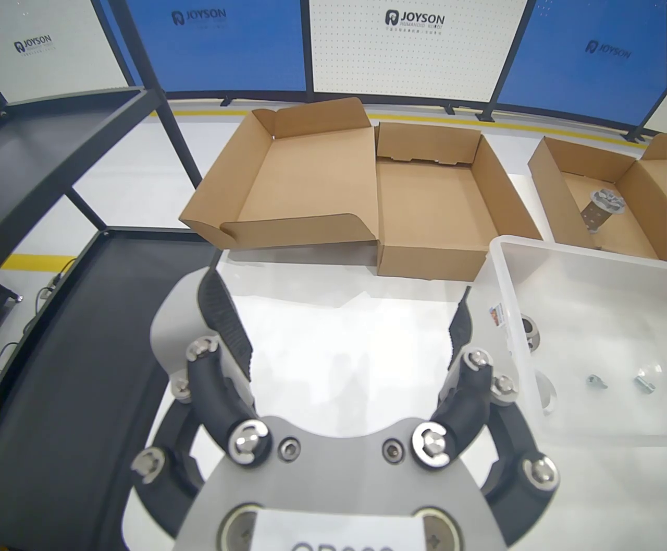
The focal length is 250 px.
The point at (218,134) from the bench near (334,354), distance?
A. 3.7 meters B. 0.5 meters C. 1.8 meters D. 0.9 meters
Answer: C
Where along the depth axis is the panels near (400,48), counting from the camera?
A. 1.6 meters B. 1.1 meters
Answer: A
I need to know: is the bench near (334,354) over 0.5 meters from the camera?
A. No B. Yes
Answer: A
